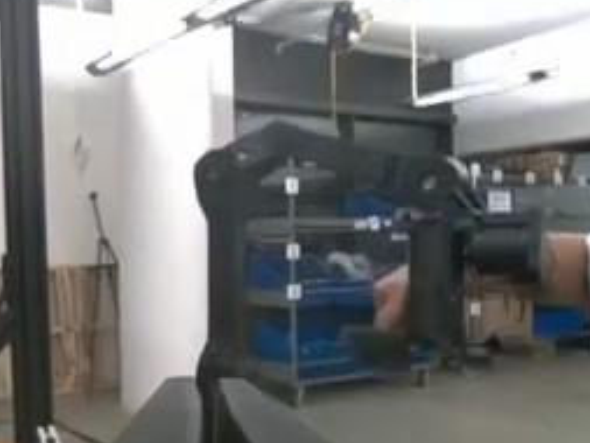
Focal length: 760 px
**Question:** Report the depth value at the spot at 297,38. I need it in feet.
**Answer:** 18.1 feet

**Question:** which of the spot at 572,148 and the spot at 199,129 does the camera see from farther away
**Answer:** the spot at 572,148

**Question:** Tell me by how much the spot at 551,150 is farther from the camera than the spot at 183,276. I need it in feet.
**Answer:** 4.8 feet

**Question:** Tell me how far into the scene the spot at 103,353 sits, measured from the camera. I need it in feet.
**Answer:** 15.9 feet

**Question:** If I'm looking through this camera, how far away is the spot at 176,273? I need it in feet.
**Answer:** 14.5 feet

